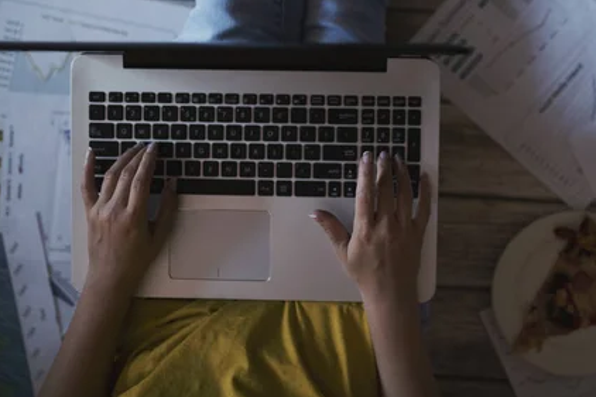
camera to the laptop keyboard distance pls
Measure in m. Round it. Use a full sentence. Along the camera's viewing axis, the laptop keyboard is 0.95 meters out.
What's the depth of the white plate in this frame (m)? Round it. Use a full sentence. The distance from the camera to the white plate is 1.16 meters.
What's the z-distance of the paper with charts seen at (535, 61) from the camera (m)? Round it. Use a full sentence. The distance from the camera to the paper with charts seen at (535, 61) is 1.17 meters.
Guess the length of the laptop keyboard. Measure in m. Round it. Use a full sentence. Judging from the image, the laptop keyboard is about 0.33 meters long.
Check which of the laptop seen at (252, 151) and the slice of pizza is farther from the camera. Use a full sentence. Measured from the camera, the farther of the laptop seen at (252, 151) and the slice of pizza is the slice of pizza.
